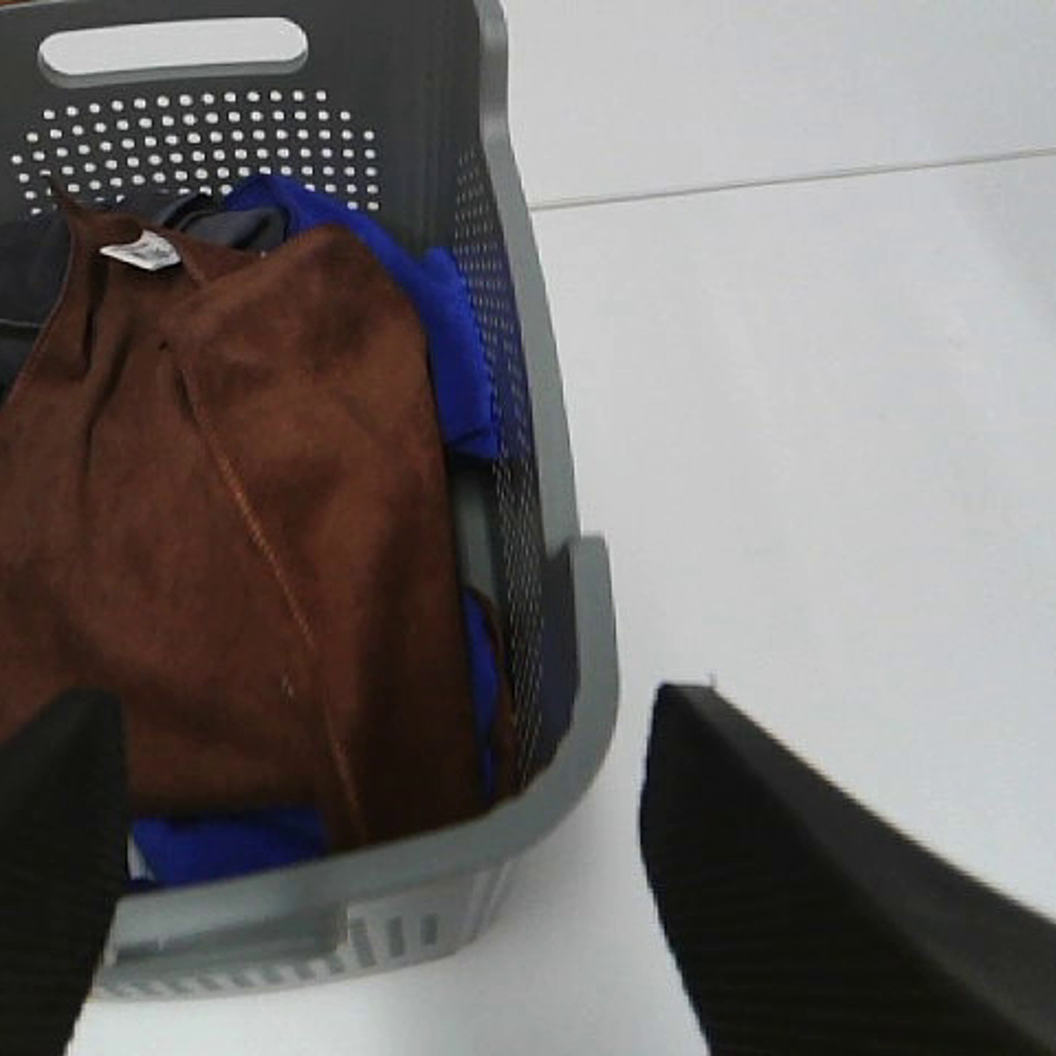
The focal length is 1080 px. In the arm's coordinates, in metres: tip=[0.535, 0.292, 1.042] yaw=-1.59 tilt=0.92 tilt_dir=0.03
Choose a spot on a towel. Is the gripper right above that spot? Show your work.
Towel: pixel (210, 504)
Spot straight below the gripper: (403, 1037)
Gap right in the image ~ -0.065 m
Gap up in the image ~ 0.153 m
Image right, in the arm's axes = (cos(yaw), sin(yaw)) = (cos(-1.59), sin(-1.59)) = (-0.019, -1.000)
Image up, in the arm's axes = (-sin(yaw), cos(yaw)) = (1.000, -0.019)
Move = gap right * image right + gap up * image up = -0.065 * (-0.019, -1.000) + 0.153 * (1.000, -0.019) = (0.154, 0.062) m
Goal = tip + move = (0.535, 0.292) + (0.154, 0.062) = (0.689, 0.354) m
Length of the move = sqrt(0.154**2 + 0.062**2) = 0.166 m
Lined up (within 0.02 m)? 0.166 >= 0.02, so no
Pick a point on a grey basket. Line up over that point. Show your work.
Grey basket: pixel (551, 441)
Spot straight below the gripper: (403, 1037)
Gap right in the image ~ 0.045 m
Gap up in the image ~ 0.141 m
Image right, in the arm's axes = (cos(yaw), sin(yaw)) = (cos(-1.59), sin(-1.59)) = (-0.019, -1.000)
Image up, in the arm's axes = (-sin(yaw), cos(yaw)) = (1.000, -0.019)
Move = gap right * image right + gap up * image up = 0.045 * (-0.019, -1.000) + 0.141 * (1.000, -0.019) = (0.140, -0.048) m
Goal = tip + move = (0.535, 0.292) + (0.140, -0.048) = (0.675, 0.244) m
Length of the move = sqrt(0.140**2 + (-0.048)**2) = 0.148 m
Already lined up (within 0.02 m)? 0.148 >= 0.02, so no
